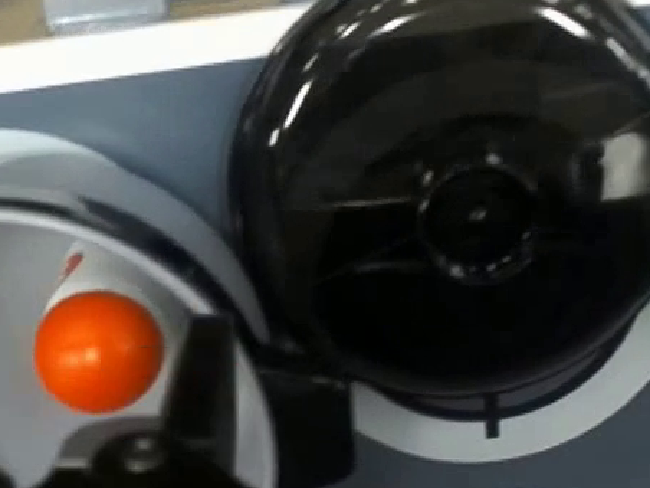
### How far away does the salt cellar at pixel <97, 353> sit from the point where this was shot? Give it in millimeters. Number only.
238

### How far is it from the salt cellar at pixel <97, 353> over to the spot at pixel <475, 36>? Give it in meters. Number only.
0.117

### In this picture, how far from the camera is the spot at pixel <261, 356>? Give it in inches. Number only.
10.0

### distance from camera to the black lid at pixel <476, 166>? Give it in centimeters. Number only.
26.5

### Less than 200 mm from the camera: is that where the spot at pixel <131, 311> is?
no

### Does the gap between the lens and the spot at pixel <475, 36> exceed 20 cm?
yes

